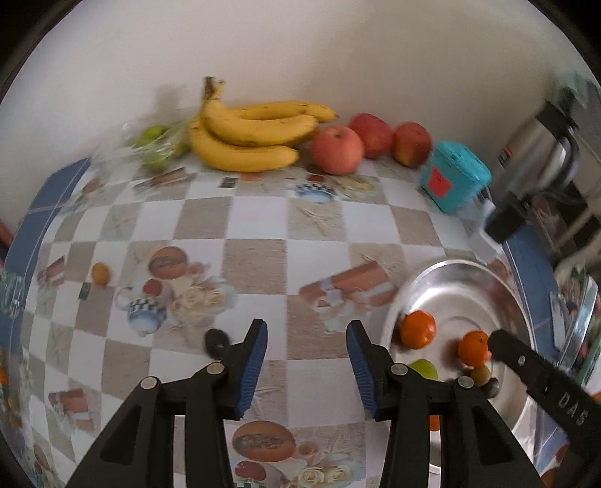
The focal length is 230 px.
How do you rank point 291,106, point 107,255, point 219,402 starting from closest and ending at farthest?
point 219,402
point 107,255
point 291,106

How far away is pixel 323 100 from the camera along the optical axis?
327 millimetres

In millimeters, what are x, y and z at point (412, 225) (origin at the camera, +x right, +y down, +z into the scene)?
(140, -51, 274)

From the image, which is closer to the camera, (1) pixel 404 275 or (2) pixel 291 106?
(1) pixel 404 275

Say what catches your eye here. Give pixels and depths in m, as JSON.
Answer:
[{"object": "teal box", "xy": [455, 181], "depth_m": 0.252}, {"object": "checked tablecloth", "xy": [259, 224], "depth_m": 0.251}]

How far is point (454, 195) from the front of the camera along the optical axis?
0.267 m

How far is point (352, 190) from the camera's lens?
0.292m

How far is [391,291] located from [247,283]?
146 mm

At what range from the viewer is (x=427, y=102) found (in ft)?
1.017

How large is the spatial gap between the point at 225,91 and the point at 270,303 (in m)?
0.359

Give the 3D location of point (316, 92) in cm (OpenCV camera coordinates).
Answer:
(2.1, -29.3, 31.3)

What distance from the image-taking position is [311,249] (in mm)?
242

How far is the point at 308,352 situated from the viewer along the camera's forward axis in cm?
19.3

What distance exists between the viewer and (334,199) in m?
0.280

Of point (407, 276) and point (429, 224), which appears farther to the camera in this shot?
point (429, 224)

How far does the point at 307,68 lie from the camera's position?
276mm

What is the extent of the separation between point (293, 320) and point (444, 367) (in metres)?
0.166

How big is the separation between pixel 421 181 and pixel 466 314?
214mm
